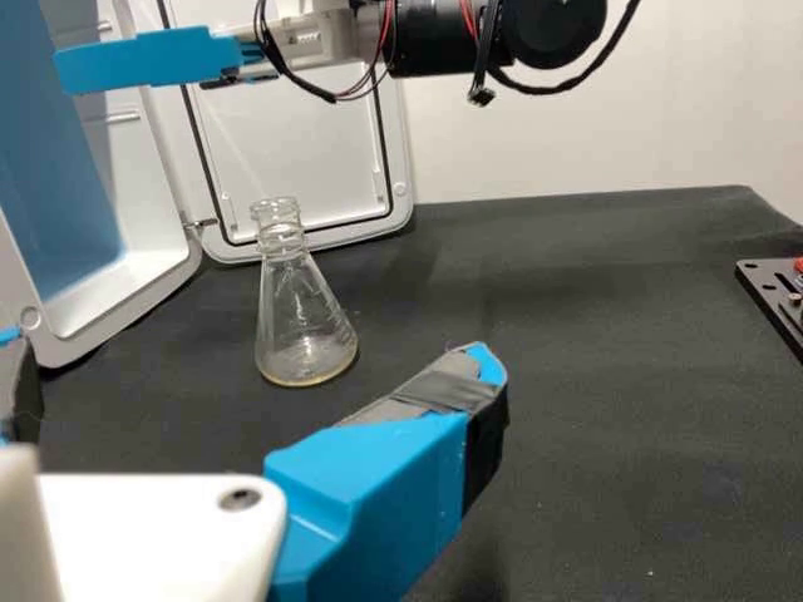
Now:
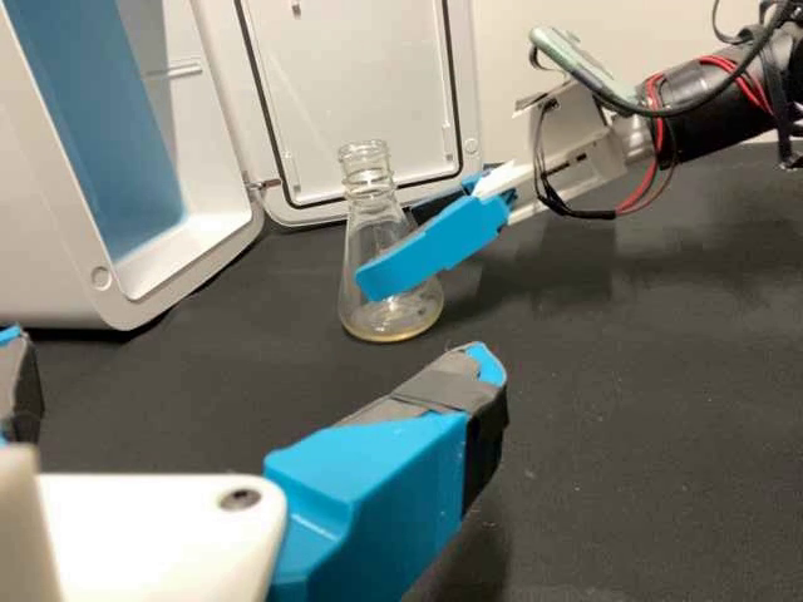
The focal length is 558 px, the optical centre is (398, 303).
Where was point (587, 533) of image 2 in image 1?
[448, 551]
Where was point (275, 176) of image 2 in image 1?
[212, 215]
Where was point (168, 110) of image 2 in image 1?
[107, 154]
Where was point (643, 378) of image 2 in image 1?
[519, 411]
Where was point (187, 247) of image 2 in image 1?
[121, 285]
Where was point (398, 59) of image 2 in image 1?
[329, 111]
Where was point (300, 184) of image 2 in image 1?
[237, 224]
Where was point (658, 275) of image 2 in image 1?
[549, 316]
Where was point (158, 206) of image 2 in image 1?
[95, 244]
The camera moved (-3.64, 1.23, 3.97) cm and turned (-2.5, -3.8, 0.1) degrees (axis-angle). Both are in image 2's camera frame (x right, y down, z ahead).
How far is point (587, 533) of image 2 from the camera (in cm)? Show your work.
In image 1: (448, 551)
Lens distortion: small
With the camera's turn undone = (448, 551) rotated by (2.5, 3.8, -0.1) degrees = (485, 524)
Parallax in x = 485 - 587 = -102 px
Pixels from centre = 485 - 398 = 87 px
Depth = (focal length * move right - pixels from centre * move ahead) / parallax = (558 * (-3.64) - 87 * 3.97) / (-102) = (-2031.12 - 345.39) / (-102) = -2376.51 / (-102) = 23.3 cm
